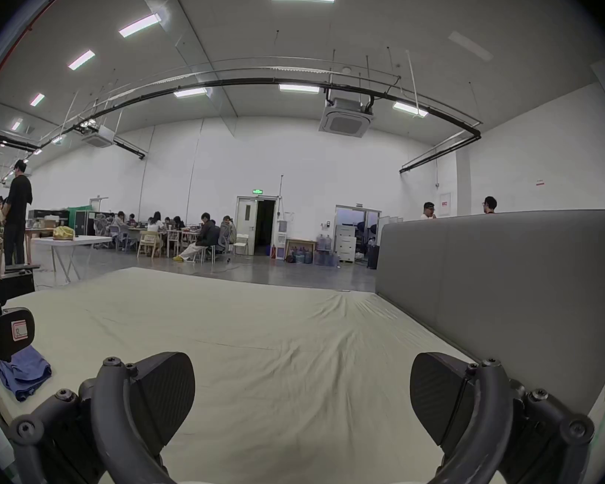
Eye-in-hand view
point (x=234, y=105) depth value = 245.4 in.
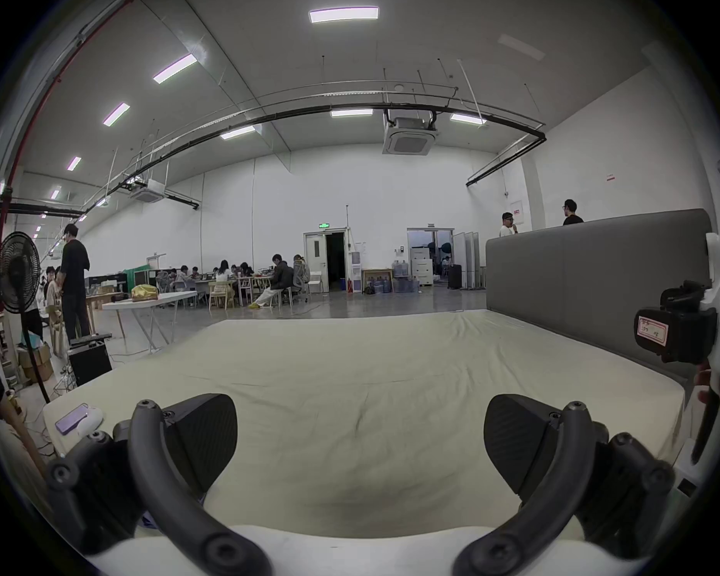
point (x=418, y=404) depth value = 19.1 in.
